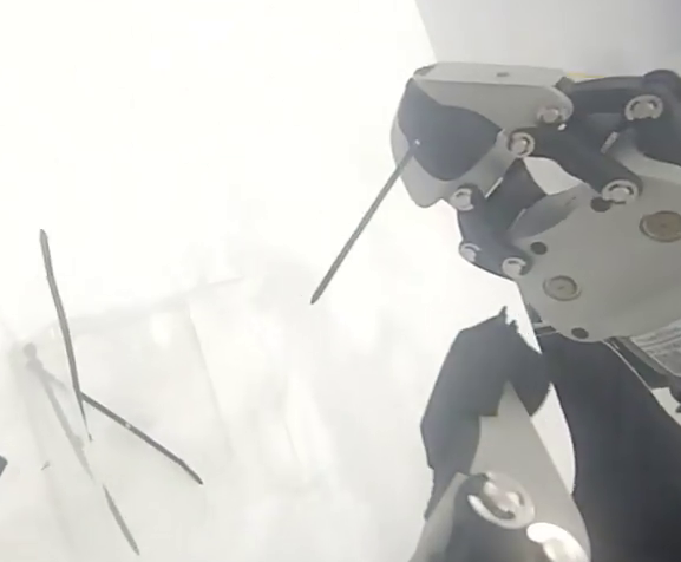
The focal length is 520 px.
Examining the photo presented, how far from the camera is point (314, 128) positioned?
1.227 feet

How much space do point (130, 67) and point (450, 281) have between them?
11.47 inches

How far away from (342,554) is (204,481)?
4.07 inches

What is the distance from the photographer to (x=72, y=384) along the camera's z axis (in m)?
0.201

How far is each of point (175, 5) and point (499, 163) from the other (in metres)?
0.207

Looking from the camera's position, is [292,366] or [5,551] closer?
[5,551]

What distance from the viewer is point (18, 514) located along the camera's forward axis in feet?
0.565

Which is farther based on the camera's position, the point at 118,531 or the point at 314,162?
the point at 314,162

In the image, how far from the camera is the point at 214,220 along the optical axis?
286mm

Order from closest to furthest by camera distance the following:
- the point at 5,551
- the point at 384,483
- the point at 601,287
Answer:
the point at 5,551 < the point at 601,287 < the point at 384,483

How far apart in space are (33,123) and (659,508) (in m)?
0.942

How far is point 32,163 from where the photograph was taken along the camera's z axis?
211 mm

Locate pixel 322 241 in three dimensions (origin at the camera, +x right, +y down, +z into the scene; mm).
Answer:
(-16, -24, 351)

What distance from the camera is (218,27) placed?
1.071ft

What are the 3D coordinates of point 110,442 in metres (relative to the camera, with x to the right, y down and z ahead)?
(-0.100, 0.071, 0.208)

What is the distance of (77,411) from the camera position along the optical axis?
200mm

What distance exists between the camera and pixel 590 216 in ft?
0.707

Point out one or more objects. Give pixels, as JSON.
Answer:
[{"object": "zip tie", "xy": [349, 242]}]
